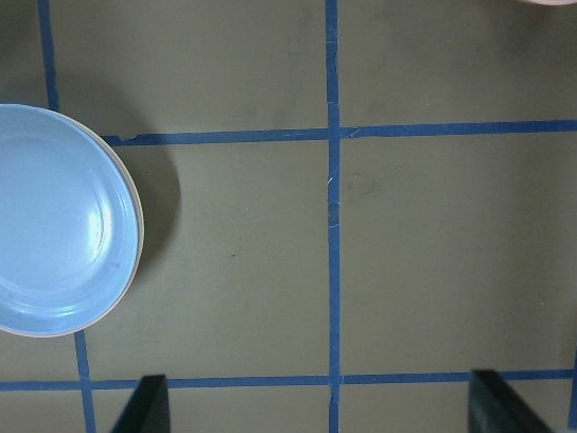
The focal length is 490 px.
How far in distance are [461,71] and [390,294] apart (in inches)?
8.23

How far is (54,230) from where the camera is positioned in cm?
44.6

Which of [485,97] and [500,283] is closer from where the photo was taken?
[485,97]

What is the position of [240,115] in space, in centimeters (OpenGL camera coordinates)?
(-4.3, 8.9, -43.2)

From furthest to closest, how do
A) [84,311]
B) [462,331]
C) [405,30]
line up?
[462,331] → [84,311] → [405,30]

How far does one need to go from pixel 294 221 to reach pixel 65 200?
207 millimetres

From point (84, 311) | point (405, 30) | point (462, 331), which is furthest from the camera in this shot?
point (462, 331)

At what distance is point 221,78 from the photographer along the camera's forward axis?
1.395ft

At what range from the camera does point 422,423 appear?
0.498 m

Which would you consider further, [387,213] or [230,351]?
[230,351]

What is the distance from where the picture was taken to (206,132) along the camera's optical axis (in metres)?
0.435

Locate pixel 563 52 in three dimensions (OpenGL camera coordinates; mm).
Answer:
(235, 140, -422)

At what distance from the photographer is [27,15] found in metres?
0.412

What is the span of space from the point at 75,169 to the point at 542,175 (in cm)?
41.3

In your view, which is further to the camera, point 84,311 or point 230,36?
point 84,311

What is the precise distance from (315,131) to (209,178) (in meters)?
0.104

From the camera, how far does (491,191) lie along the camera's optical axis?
1.462 ft

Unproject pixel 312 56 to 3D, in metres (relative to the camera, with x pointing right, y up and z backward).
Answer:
(0.020, 0.137, -0.422)

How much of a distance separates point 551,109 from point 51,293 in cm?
47.8

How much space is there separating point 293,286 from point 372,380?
124 millimetres

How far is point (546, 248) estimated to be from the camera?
0.457 m

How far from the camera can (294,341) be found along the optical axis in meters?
0.479

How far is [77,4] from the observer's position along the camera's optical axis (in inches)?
16.19
